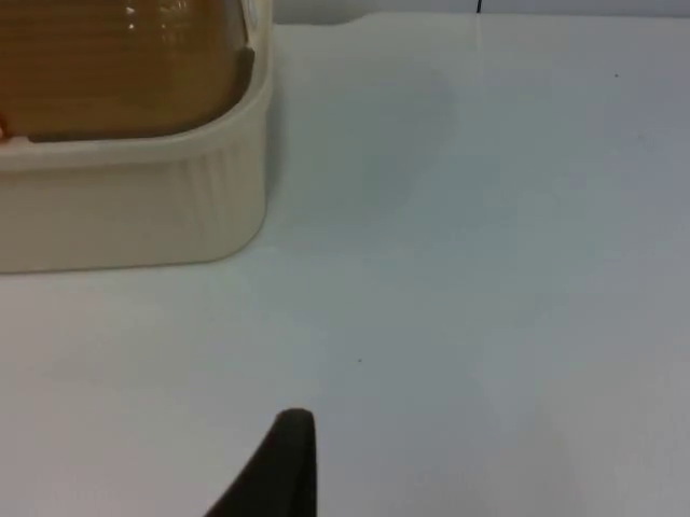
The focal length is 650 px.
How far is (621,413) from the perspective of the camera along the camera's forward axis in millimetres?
414

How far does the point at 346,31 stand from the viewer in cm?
70.8

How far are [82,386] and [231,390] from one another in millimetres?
97

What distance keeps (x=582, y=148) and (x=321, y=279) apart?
0.881 feet

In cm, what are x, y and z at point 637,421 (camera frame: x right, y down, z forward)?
(18.2, 8.9, 41.0)

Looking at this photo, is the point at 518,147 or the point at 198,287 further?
the point at 518,147

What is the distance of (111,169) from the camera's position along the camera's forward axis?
0.403 meters

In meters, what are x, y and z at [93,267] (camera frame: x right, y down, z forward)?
(-0.186, -0.007, 0.490)

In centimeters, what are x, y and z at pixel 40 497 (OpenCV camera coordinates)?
(-17.6, 12.8, 38.5)

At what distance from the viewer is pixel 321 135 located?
0.596 metres

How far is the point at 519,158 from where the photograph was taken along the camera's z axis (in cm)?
57.0

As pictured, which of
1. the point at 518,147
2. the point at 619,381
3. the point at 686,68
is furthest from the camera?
the point at 686,68

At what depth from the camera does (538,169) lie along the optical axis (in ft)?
1.842

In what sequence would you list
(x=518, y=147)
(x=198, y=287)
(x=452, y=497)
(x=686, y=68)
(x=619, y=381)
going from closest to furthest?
(x=452, y=497) < (x=619, y=381) < (x=198, y=287) < (x=518, y=147) < (x=686, y=68)

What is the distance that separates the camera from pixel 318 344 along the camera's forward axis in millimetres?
450

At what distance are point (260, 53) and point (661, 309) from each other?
0.329 metres

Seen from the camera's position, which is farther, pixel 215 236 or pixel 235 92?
pixel 215 236

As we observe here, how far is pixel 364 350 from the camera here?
0.446 m

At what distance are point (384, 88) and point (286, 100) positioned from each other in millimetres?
96

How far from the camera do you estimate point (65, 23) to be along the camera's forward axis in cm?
38.1

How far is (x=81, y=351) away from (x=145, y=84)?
0.607 ft

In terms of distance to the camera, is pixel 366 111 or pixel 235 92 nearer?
pixel 235 92

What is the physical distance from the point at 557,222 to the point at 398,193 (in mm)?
129
